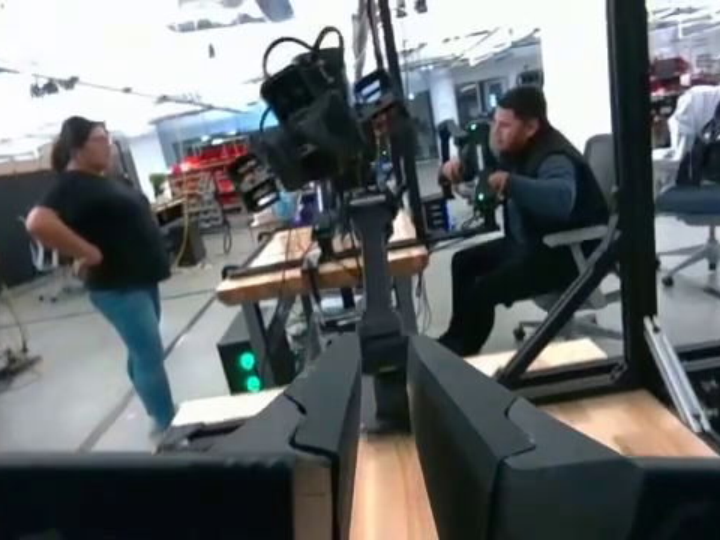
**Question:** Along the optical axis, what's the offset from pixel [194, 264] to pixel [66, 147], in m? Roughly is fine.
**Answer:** Around -3.8 meters

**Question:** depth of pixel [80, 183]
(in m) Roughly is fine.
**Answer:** Around 2.0 meters

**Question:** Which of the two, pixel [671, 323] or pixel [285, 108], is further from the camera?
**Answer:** Pixel [671, 323]

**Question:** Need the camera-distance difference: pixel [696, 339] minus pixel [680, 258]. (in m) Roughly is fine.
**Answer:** Around -0.9 meters

